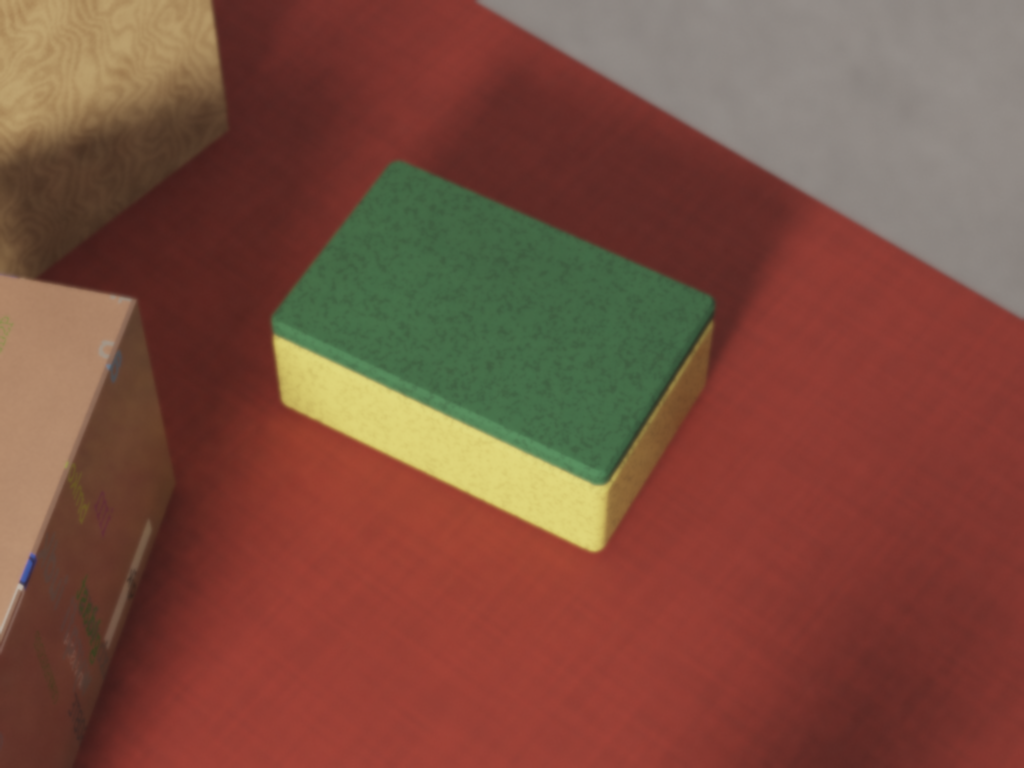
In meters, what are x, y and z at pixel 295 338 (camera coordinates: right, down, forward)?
(-0.049, -0.010, 0.528)

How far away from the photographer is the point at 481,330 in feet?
1.730

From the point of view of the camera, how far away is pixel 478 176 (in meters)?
0.598

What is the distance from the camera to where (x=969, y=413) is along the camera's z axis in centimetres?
55.7

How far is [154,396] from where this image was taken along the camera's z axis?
20.14 inches

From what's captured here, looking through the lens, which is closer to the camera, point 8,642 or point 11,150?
point 8,642

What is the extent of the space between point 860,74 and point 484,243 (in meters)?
0.602

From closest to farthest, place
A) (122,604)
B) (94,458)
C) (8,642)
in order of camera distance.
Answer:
1. (8,642)
2. (94,458)
3. (122,604)

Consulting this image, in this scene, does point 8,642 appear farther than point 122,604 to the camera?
No

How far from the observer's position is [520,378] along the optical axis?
52.0cm

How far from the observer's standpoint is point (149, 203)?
593 millimetres

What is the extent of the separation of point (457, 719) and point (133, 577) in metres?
0.080

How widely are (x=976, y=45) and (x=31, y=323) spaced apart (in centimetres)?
65.7

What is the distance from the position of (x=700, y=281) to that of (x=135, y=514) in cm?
15.6

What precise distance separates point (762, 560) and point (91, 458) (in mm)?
158

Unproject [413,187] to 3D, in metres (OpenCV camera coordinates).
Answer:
(-0.023, -0.047, 0.551)

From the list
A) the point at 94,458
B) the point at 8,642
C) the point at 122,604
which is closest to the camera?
the point at 8,642

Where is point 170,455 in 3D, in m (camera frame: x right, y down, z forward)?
(-0.081, 0.017, 0.548)

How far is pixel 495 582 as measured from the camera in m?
0.529

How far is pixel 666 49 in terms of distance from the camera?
1192mm

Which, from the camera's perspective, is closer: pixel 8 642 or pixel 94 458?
pixel 8 642

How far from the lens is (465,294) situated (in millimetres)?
533
